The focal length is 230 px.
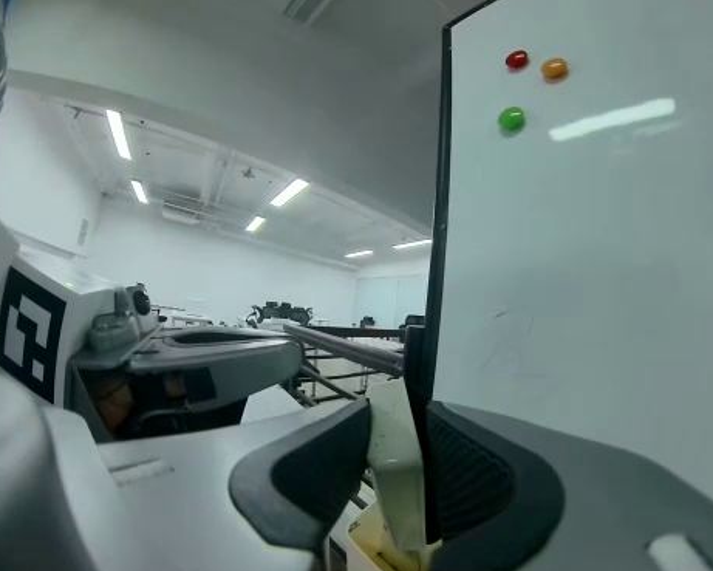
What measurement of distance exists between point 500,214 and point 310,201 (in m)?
4.48

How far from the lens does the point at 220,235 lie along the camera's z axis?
5054 mm

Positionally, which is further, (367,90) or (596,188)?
(367,90)

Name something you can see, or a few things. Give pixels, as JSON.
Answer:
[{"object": "cream eraser", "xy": [398, 503]}]

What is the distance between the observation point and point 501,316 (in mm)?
174

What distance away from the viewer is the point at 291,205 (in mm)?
4441

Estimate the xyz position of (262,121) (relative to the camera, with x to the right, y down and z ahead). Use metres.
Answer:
(-0.703, -1.128, 1.451)

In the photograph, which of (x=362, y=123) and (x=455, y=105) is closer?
(x=455, y=105)

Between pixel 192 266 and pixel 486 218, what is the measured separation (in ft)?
19.12

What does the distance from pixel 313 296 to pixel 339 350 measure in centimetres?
454.4

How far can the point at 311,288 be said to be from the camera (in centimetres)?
554.0

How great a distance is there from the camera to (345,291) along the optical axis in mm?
5534

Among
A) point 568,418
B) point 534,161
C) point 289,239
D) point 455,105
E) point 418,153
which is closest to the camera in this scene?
point 568,418

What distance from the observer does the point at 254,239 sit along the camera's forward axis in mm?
5365

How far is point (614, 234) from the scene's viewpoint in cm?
10.2

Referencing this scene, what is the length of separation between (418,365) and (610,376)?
180 millimetres

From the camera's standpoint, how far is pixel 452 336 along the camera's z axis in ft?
0.70

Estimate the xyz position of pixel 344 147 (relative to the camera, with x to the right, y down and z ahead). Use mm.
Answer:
(-140, -1161, 1851)
